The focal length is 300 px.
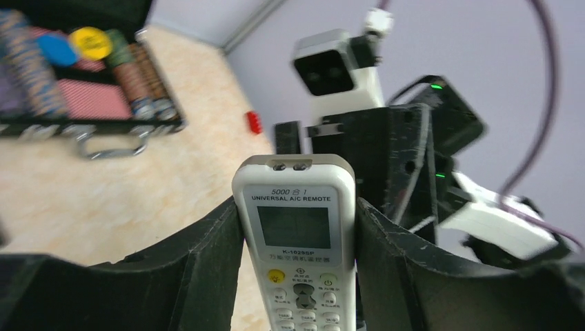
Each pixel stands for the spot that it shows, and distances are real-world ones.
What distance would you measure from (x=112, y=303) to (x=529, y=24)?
0.859m

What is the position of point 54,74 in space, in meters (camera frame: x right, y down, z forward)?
(-0.340, -0.127, 0.413)

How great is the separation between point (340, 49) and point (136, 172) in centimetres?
39.4

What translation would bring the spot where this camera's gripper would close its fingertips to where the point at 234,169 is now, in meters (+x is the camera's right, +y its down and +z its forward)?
(-0.142, -0.010, 0.520)

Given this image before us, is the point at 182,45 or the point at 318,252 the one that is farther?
the point at 182,45

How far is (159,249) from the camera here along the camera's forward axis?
0.265 feet

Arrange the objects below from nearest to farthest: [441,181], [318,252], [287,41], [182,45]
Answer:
1. [318,252]
2. [441,181]
3. [182,45]
4. [287,41]

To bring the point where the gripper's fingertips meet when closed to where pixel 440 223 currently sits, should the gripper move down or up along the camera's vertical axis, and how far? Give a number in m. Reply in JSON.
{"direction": "down", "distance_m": 0.043}

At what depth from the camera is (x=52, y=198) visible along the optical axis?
0.354m

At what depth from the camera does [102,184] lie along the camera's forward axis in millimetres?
411

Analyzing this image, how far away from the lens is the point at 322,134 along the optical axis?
241 millimetres

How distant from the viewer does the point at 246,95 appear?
3.199ft

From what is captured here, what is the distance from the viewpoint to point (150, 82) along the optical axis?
53.5 centimetres

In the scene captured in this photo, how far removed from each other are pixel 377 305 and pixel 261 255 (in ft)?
0.191

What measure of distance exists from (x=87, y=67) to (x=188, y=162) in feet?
0.719

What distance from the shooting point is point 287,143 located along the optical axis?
23.3 centimetres

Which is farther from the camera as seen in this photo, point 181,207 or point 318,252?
point 181,207

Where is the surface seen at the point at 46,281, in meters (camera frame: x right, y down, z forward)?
(-0.031, 0.015, 0.037)

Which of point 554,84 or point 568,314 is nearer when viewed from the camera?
point 568,314

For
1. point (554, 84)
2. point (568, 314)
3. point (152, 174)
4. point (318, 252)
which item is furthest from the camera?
point (554, 84)

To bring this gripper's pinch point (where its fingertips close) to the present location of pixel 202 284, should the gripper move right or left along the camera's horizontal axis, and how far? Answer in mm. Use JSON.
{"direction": "left", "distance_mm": 27}

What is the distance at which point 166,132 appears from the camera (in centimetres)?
53.5

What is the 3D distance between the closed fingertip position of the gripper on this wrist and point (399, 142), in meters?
0.084

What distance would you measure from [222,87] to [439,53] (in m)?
0.562

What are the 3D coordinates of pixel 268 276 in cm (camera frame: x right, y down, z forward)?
(-1.4, 5.4, 14.4)

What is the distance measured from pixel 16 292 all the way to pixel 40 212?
1.323ft

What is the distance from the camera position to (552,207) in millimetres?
661
